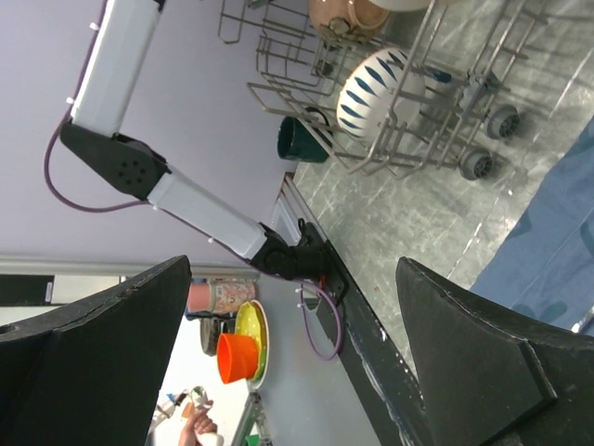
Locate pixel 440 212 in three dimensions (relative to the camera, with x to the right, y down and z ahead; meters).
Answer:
(0.169, -0.011, 0.451)

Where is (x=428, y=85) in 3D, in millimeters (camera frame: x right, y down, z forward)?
(167, -181, 487)

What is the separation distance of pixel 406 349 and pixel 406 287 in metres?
0.389

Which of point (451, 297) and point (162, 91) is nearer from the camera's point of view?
point (451, 297)

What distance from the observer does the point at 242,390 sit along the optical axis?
101.1cm

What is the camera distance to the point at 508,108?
1.161 ft

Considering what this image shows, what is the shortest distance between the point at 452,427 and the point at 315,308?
0.631 m

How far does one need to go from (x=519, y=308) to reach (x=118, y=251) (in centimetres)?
82.9

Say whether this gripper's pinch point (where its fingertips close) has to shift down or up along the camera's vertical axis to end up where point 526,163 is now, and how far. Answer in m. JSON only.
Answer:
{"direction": "up", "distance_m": 0.075}

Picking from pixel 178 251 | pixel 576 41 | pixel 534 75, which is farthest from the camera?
pixel 178 251

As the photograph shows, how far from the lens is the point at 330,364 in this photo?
2.109 feet

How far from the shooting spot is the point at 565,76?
32.9 centimetres

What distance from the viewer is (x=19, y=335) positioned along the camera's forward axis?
7.0cm

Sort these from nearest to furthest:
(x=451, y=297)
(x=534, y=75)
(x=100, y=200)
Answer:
(x=451, y=297) < (x=534, y=75) < (x=100, y=200)

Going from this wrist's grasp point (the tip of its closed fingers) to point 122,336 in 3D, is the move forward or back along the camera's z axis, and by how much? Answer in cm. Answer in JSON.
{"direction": "back", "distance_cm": 5.2}

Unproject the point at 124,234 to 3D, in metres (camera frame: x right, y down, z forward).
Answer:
(-0.417, 0.032, 0.846)

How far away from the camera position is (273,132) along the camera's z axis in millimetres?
841

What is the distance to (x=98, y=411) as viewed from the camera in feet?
0.283

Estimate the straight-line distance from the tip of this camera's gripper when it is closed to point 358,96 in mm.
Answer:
296

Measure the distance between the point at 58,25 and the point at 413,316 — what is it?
745 millimetres

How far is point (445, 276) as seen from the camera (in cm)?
43.4

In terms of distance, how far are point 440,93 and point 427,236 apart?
17.5cm

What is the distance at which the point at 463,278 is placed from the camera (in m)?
0.410

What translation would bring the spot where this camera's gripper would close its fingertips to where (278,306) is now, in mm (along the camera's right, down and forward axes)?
(-55, 187, 731)

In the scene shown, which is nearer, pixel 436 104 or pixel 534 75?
pixel 436 104

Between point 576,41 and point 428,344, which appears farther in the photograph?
point 576,41

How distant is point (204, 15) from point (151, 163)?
34.8 cm
